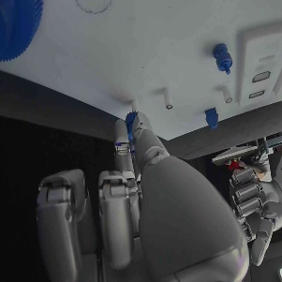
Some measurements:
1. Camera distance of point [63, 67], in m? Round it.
0.09 m
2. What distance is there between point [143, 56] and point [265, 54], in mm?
115 mm
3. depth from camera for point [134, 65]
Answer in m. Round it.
0.11 m
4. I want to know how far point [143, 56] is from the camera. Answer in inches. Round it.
4 in
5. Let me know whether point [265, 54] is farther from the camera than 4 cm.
yes
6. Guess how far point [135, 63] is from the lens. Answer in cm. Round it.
10 cm
